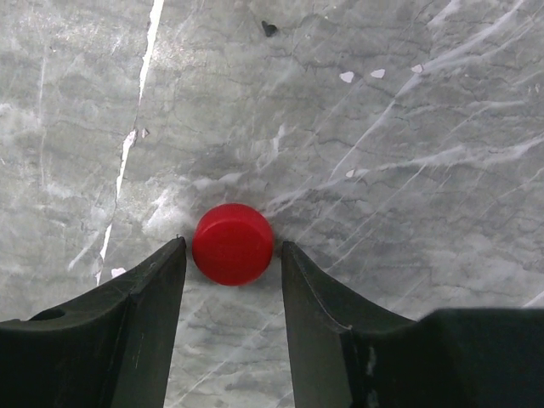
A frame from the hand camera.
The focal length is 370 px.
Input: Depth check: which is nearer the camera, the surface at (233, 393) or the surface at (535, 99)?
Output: Should be the surface at (535, 99).
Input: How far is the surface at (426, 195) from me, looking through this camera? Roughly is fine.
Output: That's 0.15 metres.
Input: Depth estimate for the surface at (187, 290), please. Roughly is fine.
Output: The depth is 0.16 metres.
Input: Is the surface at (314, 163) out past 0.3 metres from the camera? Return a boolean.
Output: false
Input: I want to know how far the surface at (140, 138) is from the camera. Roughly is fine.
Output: Around 0.14 metres.
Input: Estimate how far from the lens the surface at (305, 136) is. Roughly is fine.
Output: 0.14 metres, roughly.
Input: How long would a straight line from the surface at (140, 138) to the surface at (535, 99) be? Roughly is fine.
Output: About 0.14 metres, straight-line.
